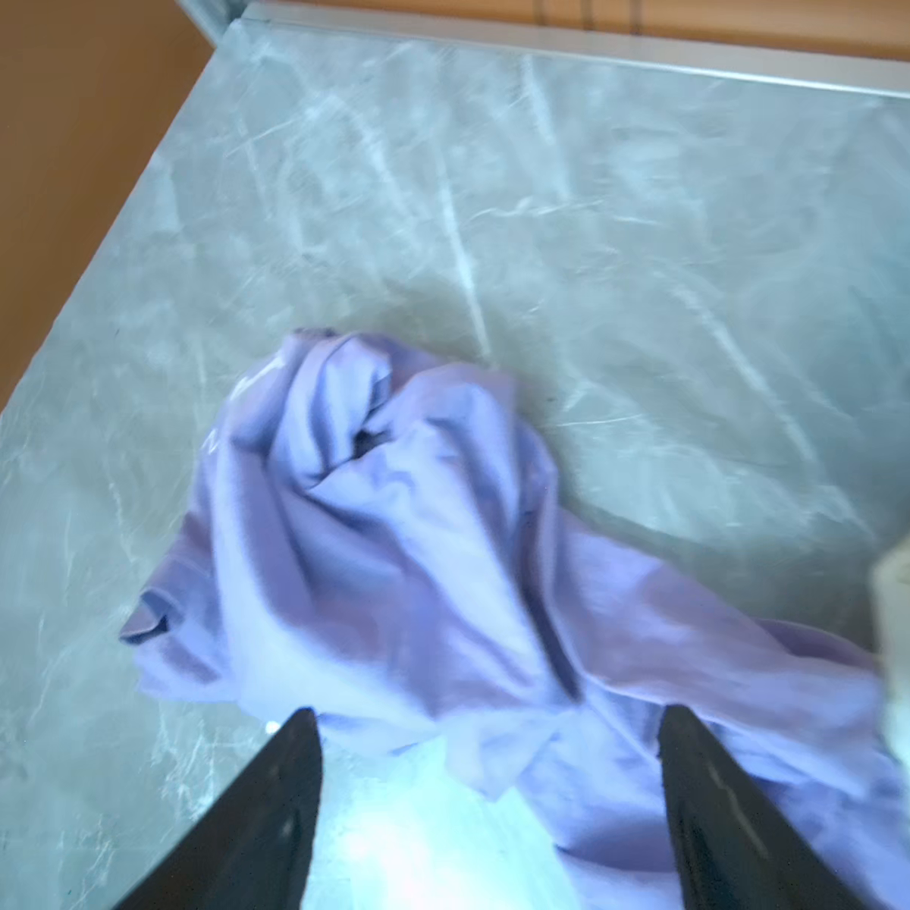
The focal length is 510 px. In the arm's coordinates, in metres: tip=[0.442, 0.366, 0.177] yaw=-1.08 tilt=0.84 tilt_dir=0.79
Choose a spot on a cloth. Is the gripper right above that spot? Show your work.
Cloth: at (384, 582)
Going straight down, the gripper lands at: (579, 675)
Gap right in the picture ~ -0.081 m
Gap up in the picture ~ 0.034 m
Picture right, in the arm's axes = (cos(yaw), sin(yaw)) = (cos(-1.08), sin(-1.08)) = (0.471, -0.882)
Picture up, in the arm's axes = (-sin(yaw), cos(yaw)) = (0.882, 0.471)
Move = gap right * picture right + gap up * picture up = -0.081 * (0.471, -0.882) + 0.034 * (0.882, 0.471) = (-0.008, 0.087) m
Goal = tip + move = (0.442, 0.366) + (-0.008, 0.087) = (0.434, 0.453) m
Distance to move = sqrt((-0.008)**2 + 0.087**2) = 0.087 m
Lined up (within 0.02 m)? 0.087 >= 0.02, so no
